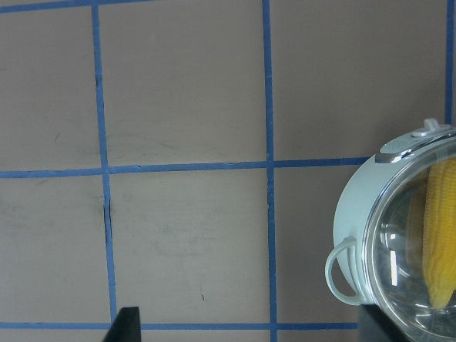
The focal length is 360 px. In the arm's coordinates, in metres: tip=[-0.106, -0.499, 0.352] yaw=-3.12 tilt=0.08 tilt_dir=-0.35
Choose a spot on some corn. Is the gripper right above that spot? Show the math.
Corn: pixel (443, 216)
Where the gripper would land: (246, 207)
Offset right in the picture ~ 0.223 m
Offset up in the picture ~ 0.002 m
Picture right, in the arm's axes = (cos(yaw), sin(yaw)) = (cos(-3.12), sin(-3.12)) = (-1.000, -0.022)
Picture up, in the arm's axes = (-sin(yaw), cos(yaw)) = (0.022, -1.000)
Move = offset right * picture right + offset up * picture up = 0.223 * (-1.000, -0.022) + 0.002 * (0.022, -1.000) = (-0.223, -0.007) m
Goal = tip + move = (-0.106, -0.499) + (-0.223, -0.007) = (-0.329, -0.506) m
Distance to move = sqrt((-0.223)**2 + (-0.007)**2) = 0.223 m
Lined up (within 0.02 m)? 0.223 >= 0.02, so no
